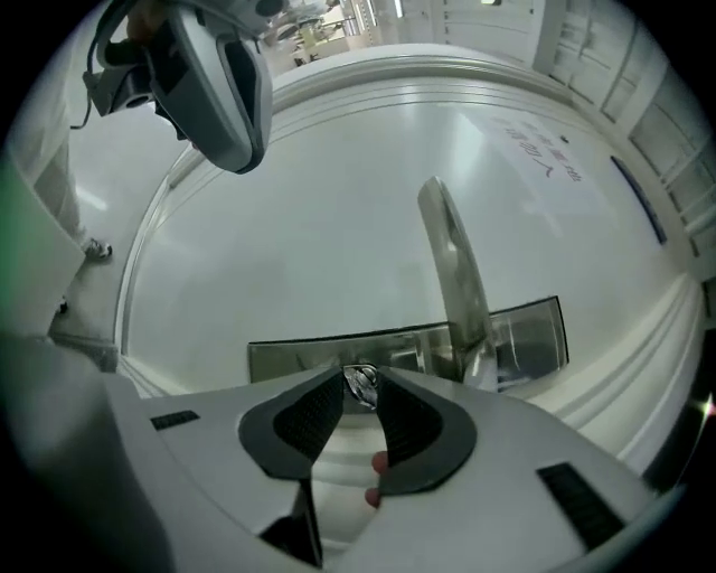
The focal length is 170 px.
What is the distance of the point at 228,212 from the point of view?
25.8cm

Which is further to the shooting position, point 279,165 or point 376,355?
point 279,165

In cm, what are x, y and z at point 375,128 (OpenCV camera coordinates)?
(3.1, -28.8, 24.5)

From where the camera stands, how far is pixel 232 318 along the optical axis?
0.185 meters

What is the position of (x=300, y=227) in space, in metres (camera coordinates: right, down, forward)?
(-0.072, -0.071, 0.198)

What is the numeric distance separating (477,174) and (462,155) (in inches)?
1.79

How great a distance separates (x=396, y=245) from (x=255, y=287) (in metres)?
0.171

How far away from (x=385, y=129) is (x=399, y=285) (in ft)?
0.959

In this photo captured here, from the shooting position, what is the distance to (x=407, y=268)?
0.156 m

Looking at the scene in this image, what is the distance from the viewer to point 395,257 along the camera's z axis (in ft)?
0.529

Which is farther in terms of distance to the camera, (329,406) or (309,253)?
(309,253)

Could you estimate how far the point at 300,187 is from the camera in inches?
8.81

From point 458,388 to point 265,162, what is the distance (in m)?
0.451

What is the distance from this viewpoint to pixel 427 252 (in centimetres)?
15.7

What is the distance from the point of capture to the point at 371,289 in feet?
0.516

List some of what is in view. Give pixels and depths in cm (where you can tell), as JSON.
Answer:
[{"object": "lever handle", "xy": [452, 269]}, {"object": "small shiny key", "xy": [360, 384], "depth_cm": 13.5}, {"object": "metal lock plate", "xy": [303, 356], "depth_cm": 15.1}]

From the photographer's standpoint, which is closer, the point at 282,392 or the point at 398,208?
the point at 282,392

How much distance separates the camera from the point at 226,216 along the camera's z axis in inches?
10.06
